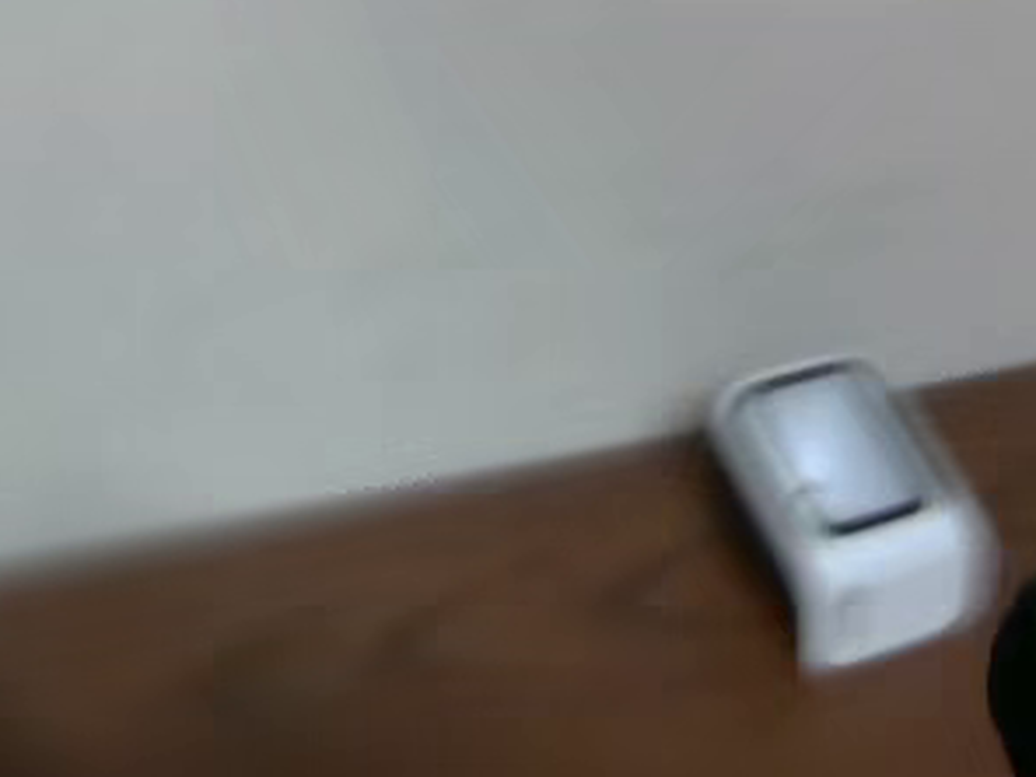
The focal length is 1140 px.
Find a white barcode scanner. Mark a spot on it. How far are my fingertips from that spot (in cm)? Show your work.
Where the fingertips would meet: pixel (432, 634), depth ~ 9.5 cm
White barcode scanner: pixel (869, 519), depth ~ 51.6 cm
Forward = object depth - fingertip depth = 51.6 - 9.5 = 42.1 cm
Right of the fingertips ~ 19.5 cm
Down from the fingertips ~ 9.7 cm
Distance = sqrt(forward**2 + right**2 + down**2) = sqrt(42.1**2 + 19.5**2 + 9.7**2) = 47.4 cm
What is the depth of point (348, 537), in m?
0.617
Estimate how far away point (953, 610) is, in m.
0.528
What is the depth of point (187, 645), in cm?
56.2
